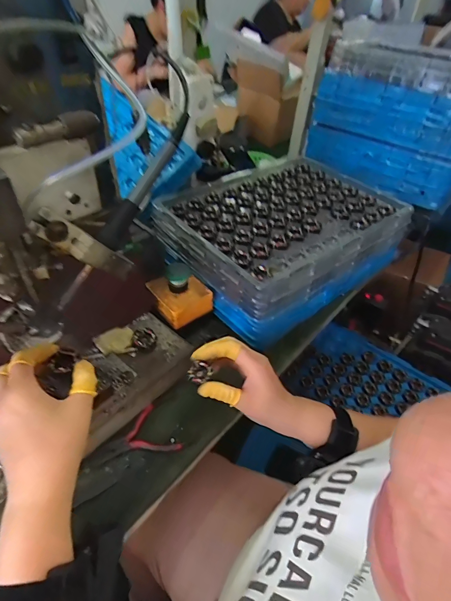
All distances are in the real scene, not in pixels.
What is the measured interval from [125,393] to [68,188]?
0.235 m

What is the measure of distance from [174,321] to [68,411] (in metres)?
0.222

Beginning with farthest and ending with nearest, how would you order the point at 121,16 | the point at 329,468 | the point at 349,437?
the point at 121,16 → the point at 349,437 → the point at 329,468

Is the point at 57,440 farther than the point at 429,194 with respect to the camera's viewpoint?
No

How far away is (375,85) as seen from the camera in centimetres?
75.6

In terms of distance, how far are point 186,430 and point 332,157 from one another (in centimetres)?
78.9

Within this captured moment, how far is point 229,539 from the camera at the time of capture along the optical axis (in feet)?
1.592

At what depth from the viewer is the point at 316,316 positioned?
573 mm

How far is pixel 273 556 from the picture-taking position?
0.290m

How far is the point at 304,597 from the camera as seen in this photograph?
0.242m

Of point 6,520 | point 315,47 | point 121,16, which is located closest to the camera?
point 6,520

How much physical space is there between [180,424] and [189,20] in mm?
595

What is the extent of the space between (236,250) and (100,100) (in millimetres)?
249

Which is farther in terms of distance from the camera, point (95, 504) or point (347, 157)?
point (347, 157)

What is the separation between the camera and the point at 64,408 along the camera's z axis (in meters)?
0.293

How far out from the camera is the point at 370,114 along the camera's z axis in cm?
80.4

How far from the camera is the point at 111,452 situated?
0.405 meters

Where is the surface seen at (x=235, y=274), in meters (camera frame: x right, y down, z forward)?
(0.014, -0.035, 0.476)

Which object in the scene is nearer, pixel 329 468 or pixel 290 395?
pixel 329 468

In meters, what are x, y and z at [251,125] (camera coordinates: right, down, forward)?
(0.079, -0.535, 1.076)

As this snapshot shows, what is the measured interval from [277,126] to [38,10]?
97.6cm

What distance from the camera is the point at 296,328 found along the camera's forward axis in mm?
541

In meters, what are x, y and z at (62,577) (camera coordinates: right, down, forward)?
(-0.112, 0.190, 0.241)
